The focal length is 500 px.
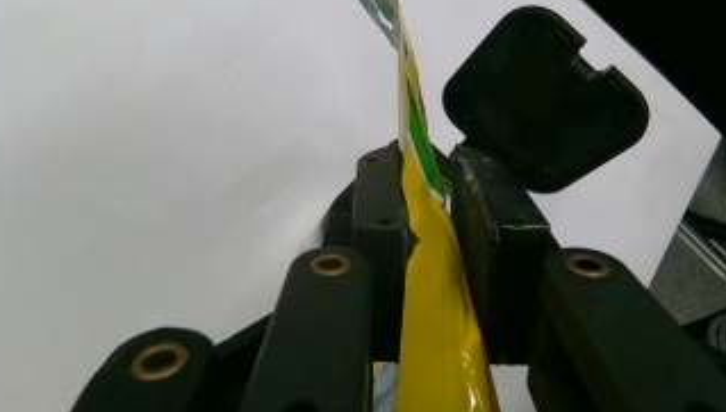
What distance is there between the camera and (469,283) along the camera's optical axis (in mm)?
90

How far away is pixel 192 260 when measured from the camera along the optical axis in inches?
10.59

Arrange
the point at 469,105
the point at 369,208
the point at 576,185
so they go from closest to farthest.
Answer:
the point at 369,208, the point at 469,105, the point at 576,185

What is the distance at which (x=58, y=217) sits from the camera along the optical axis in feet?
0.84

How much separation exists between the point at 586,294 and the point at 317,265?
3.8 centimetres

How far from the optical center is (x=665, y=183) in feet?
1.30

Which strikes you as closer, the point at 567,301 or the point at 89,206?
the point at 567,301

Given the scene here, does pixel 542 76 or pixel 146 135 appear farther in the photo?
pixel 146 135

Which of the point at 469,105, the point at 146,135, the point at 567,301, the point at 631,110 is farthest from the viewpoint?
the point at 146,135

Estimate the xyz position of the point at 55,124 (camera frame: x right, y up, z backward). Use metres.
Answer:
(-0.167, 0.045, -0.270)

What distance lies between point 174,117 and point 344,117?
0.346ft

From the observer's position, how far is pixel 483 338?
3.33 inches

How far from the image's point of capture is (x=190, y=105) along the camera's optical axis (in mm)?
297

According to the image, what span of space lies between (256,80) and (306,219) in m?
0.10

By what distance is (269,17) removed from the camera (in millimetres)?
334

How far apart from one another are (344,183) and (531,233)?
0.24 meters

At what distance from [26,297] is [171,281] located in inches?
2.54

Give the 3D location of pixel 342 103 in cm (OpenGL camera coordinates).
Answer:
(-1.4, 6.9, -33.0)

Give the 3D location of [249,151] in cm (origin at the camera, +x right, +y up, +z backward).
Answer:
(-6.8, 3.3, -29.9)

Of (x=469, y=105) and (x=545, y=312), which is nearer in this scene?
(x=545, y=312)

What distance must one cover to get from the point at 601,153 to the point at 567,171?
19mm

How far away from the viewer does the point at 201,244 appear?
27.3 centimetres

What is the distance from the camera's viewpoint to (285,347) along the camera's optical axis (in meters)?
0.06
